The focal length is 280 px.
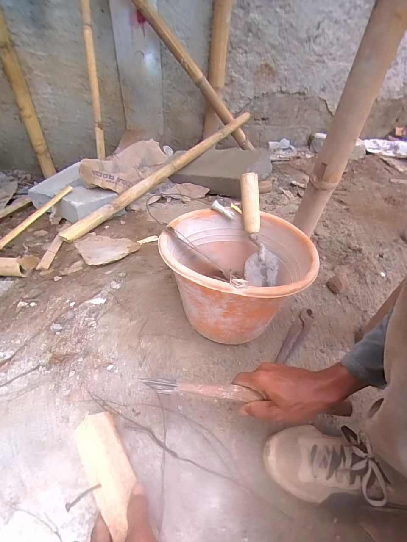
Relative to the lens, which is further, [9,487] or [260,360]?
[260,360]

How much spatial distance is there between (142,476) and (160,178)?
3.628ft

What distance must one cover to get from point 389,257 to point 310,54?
50.91 inches

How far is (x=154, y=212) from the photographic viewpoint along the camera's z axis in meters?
1.16

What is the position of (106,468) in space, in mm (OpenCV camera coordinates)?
(-124, 252, 355)

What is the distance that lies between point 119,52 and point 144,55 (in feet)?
0.43

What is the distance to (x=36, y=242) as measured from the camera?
1077 mm

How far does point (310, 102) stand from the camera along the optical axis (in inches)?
69.55

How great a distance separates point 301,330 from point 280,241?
20.4 centimetres

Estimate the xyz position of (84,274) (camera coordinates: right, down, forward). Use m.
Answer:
(-0.357, 0.010, 0.836)

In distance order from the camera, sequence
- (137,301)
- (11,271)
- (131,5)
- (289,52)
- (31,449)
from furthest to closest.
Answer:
(289,52) → (131,5) → (11,271) → (137,301) → (31,449)

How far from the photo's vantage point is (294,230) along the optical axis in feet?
1.86

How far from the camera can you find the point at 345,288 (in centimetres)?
70.5

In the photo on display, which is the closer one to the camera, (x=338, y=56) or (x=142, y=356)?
(x=142, y=356)

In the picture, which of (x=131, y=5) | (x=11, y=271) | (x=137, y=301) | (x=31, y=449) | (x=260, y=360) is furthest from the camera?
(x=131, y=5)

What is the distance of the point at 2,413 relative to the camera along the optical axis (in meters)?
0.50

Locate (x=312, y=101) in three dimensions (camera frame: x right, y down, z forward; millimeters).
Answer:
(690, -1077, 1767)

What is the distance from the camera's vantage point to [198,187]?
131.6cm

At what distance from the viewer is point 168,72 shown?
1.60m

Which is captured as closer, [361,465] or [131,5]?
[361,465]

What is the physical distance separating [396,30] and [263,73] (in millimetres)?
1329

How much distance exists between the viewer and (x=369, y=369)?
0.37 m

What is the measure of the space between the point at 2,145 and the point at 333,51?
202.1cm
